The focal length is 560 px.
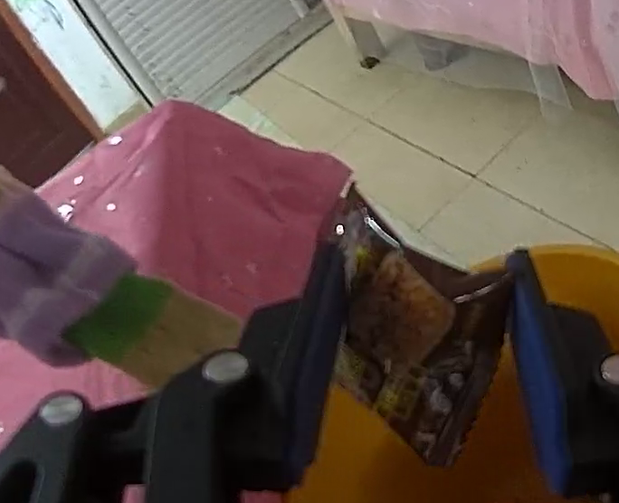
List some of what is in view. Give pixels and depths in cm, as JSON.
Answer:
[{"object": "dark brown snack wrapper", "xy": [423, 351], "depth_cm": 11.1}]

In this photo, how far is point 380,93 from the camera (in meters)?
1.701

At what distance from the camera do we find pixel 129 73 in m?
2.066

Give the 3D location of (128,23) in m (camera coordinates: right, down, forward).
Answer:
(-0.737, -0.836, 1.970)

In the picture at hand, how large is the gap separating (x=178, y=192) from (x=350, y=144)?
4.413 feet

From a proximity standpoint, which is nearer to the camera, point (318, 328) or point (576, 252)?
point (318, 328)

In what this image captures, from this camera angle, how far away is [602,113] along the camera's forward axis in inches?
44.66

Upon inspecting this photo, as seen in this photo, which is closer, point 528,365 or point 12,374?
point 528,365

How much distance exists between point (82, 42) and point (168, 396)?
2.760 meters

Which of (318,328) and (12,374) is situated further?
(12,374)

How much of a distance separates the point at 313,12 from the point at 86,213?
2164mm

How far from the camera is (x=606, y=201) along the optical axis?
1.002 meters

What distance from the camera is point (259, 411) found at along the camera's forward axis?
8.1cm

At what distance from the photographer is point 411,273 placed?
0.109 m

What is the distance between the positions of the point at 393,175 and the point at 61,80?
1.909 meters

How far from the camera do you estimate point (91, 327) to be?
15.3 cm

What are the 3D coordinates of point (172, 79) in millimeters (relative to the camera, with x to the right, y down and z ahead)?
(-577, -671, 2155)

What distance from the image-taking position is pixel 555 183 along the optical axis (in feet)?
3.640
